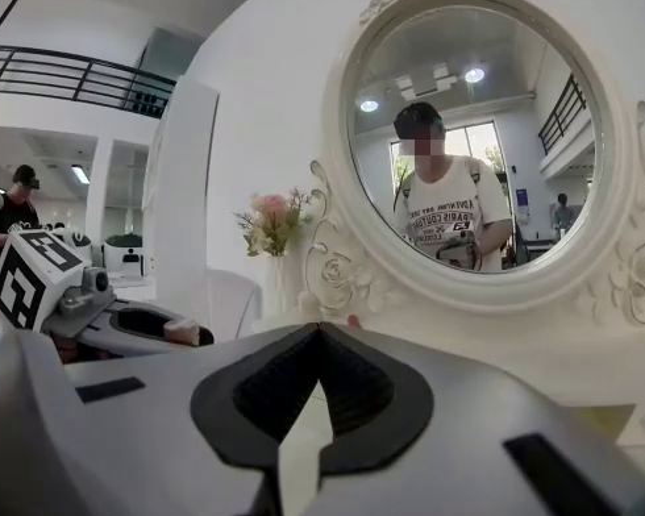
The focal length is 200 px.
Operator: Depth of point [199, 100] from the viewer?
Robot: About 78 cm from the camera.
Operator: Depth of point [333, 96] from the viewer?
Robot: About 34 cm from the camera.
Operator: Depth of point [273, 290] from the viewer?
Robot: About 49 cm from the camera.
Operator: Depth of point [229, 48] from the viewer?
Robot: About 82 cm from the camera.
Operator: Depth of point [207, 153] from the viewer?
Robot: About 88 cm from the camera.
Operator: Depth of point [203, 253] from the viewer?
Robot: About 93 cm from the camera.
